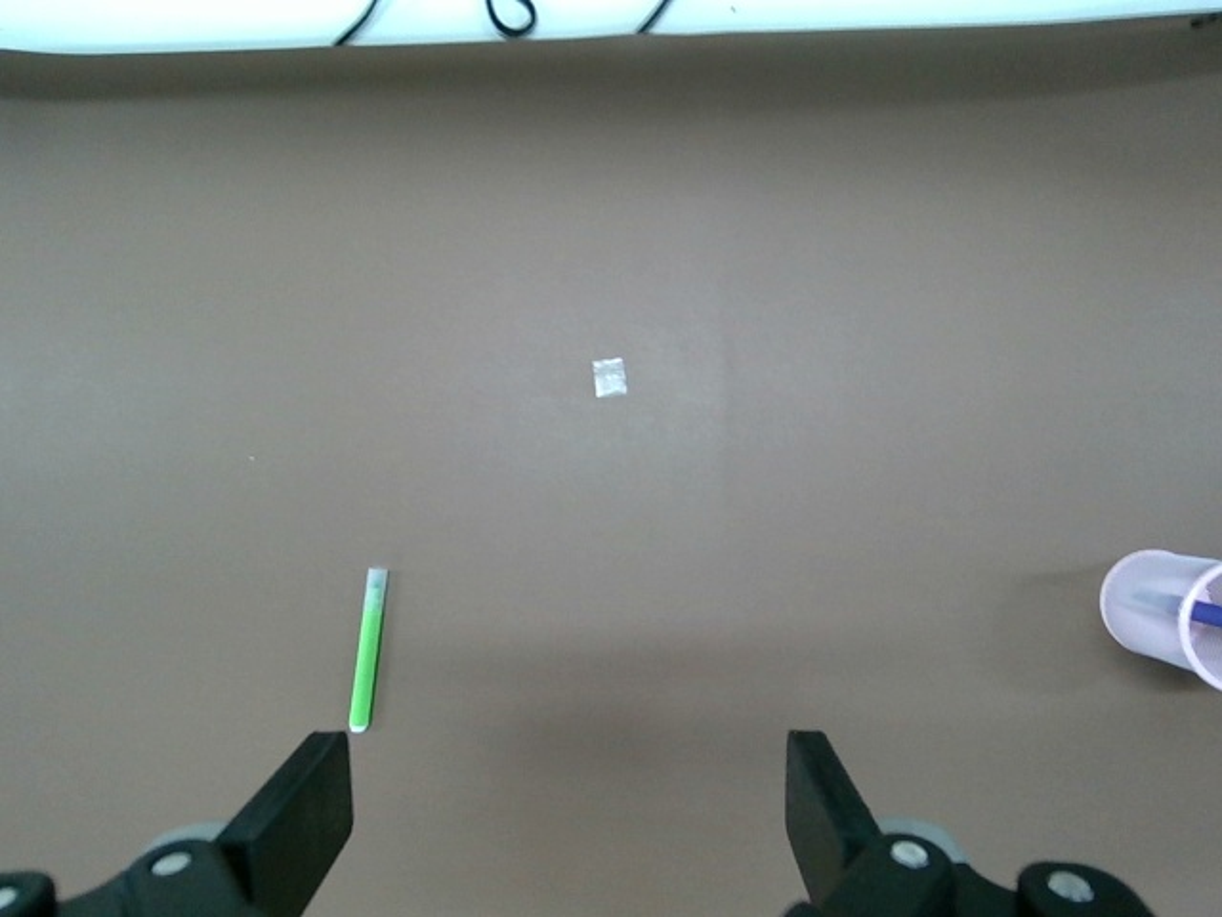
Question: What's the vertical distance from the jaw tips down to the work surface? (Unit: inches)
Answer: Approx. 16.8 inches

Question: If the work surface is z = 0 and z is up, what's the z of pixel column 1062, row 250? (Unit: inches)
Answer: Approx. 0.0 inches

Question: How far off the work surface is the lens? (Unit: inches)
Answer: Approx. 23.3 inches

